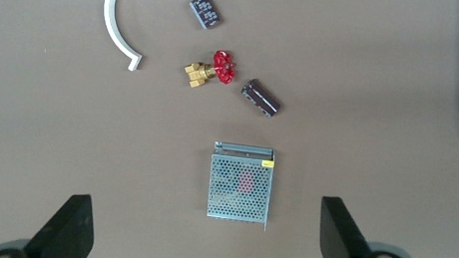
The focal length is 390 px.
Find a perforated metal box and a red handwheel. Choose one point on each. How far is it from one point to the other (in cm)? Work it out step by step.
Perforated metal box: at (241, 169), depth ≈ 61.5 cm
Red handwheel: at (224, 67), depth ≈ 58.0 cm
Offset across the image ≈ 16.5 cm
Depth offset = 61.5 − 58.0 = 3.5 cm
Total distance = √(offset across the image² + depth offset²) = √(16.5² + 3.5²) = 16.9 cm
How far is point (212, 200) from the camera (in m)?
0.635
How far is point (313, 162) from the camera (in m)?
0.640
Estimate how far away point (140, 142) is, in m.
0.658
